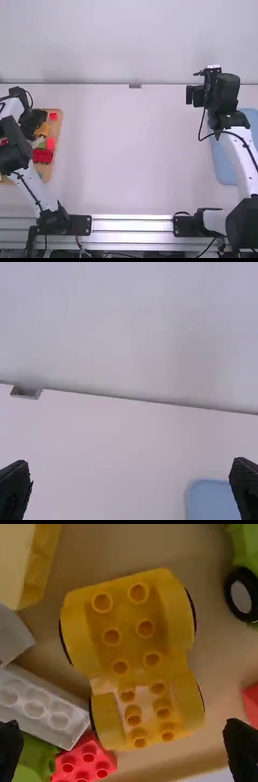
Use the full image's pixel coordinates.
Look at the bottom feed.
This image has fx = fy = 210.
sideways move to the white studded brick seen at (32, 707) (m; use signs: + is left) ... 0.052
